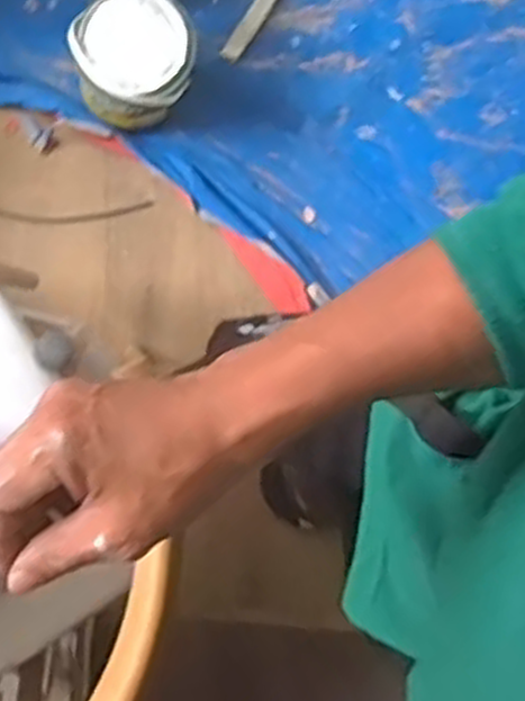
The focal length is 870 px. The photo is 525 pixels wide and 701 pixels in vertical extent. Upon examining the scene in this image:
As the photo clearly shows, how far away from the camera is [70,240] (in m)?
1.362

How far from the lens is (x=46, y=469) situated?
0.384 metres

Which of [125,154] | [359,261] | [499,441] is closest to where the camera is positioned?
[499,441]

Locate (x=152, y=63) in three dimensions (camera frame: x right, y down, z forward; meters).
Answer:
(-0.147, -0.388, 1.132)

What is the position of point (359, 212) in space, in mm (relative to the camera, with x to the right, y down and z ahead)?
(159, -233, 1471)

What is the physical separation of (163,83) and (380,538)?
2.351 ft

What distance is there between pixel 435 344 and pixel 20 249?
1087 millimetres

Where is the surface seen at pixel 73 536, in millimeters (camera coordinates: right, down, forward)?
(-84, 80, 396)

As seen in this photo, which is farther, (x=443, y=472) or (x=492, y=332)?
(x=443, y=472)

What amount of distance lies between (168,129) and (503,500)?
1019 millimetres

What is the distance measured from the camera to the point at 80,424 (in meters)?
0.387

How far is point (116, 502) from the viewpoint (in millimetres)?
392

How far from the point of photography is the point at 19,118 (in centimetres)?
130.3

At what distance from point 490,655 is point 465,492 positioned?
0.105 m

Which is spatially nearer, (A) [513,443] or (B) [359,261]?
(A) [513,443]

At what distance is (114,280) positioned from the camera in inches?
54.21

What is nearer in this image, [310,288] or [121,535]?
[121,535]

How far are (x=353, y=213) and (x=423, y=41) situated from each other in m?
0.325

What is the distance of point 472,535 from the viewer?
503mm

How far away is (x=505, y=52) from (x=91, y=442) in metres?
1.317

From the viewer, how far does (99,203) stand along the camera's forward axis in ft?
4.428

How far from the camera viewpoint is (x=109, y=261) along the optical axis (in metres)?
1.371

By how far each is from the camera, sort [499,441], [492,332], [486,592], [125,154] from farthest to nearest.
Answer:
[125,154] > [499,441] > [486,592] > [492,332]
